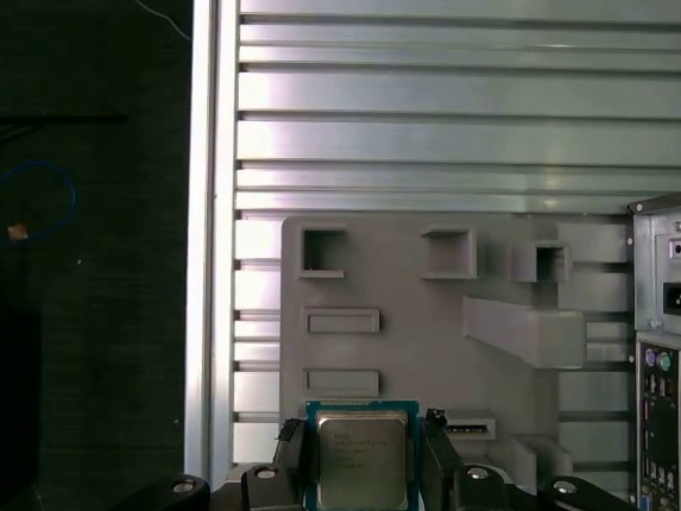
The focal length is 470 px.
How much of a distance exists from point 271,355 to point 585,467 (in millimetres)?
267

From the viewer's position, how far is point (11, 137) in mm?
1212

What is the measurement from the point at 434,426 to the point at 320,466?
0.127 feet

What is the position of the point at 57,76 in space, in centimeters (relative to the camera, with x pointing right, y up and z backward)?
(-75.6, 47.8, -123.3)

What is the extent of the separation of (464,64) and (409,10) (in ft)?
0.208

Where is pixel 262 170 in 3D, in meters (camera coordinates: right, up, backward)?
(-0.063, 0.068, -0.378)

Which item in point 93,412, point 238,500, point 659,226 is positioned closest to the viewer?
point 238,500

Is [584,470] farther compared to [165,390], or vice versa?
[165,390]

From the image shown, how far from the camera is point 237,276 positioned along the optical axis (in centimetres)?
37.4

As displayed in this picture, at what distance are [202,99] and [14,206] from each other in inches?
44.42

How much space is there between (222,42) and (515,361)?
1.135ft

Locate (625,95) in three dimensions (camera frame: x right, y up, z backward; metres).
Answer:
(0.235, 0.132, -0.387)

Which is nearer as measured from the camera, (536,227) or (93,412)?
(536,227)

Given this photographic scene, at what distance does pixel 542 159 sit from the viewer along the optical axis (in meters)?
0.384

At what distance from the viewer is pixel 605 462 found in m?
0.377

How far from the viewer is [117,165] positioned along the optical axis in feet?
4.023

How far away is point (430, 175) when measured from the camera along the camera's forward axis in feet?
1.251

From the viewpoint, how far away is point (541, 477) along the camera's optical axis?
13.69 inches

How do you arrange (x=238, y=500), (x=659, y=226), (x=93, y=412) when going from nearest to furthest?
(x=238, y=500) → (x=659, y=226) → (x=93, y=412)

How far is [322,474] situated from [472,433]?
22.8 cm

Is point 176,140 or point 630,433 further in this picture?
point 176,140

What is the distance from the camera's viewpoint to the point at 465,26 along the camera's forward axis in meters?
0.386

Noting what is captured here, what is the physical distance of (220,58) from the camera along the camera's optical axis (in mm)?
379
